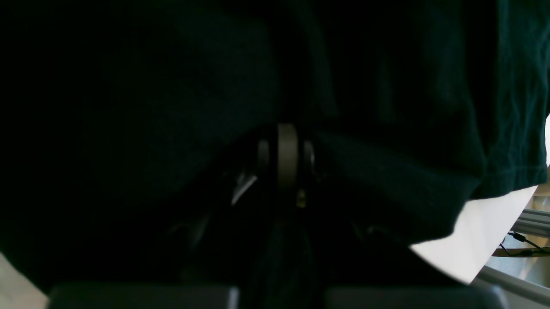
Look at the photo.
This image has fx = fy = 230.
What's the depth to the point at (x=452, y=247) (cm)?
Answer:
Looks like 16.9 centimeters.
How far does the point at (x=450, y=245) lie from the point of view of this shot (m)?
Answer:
Maybe 0.168 meters.
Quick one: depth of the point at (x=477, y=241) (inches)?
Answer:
Close to 7.0 inches.
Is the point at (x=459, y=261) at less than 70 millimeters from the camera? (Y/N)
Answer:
N.
